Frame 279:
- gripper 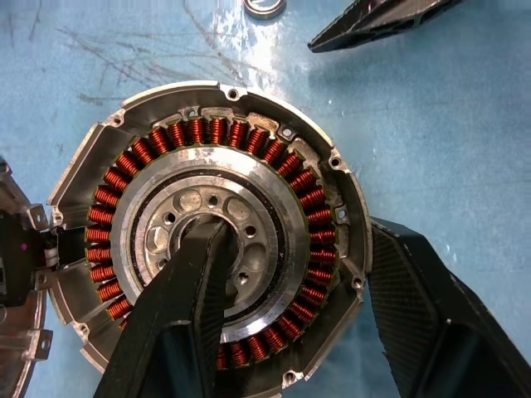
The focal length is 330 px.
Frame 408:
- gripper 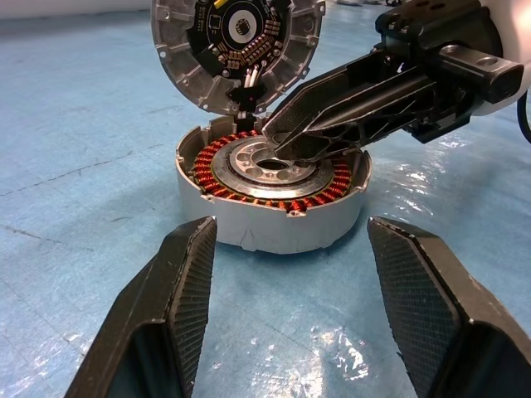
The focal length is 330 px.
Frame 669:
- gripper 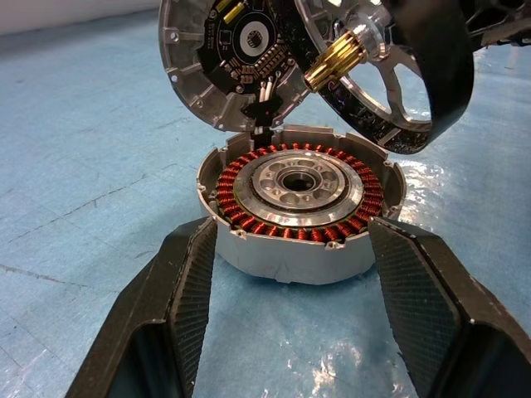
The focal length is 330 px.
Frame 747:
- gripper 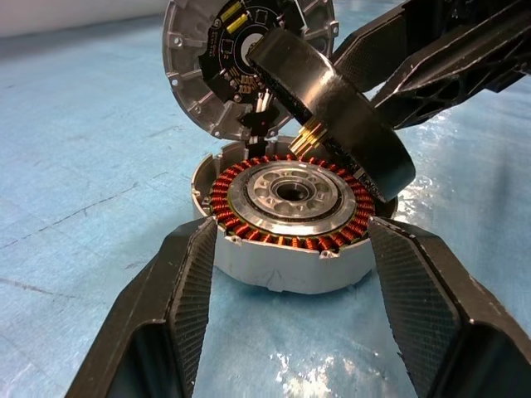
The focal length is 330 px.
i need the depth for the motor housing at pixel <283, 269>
12.9 cm

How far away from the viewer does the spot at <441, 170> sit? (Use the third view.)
21.2 cm

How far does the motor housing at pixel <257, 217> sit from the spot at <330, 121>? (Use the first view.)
6.4 cm

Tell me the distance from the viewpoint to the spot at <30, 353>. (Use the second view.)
11.0 cm

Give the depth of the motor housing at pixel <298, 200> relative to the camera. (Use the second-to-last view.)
14.5 cm

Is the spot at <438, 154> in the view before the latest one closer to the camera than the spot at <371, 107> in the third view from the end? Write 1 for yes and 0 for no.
0

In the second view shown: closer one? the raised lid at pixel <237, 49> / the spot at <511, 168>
The raised lid at pixel <237, 49>

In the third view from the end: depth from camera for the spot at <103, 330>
6.1 cm

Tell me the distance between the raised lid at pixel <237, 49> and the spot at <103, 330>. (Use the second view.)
15.3 cm

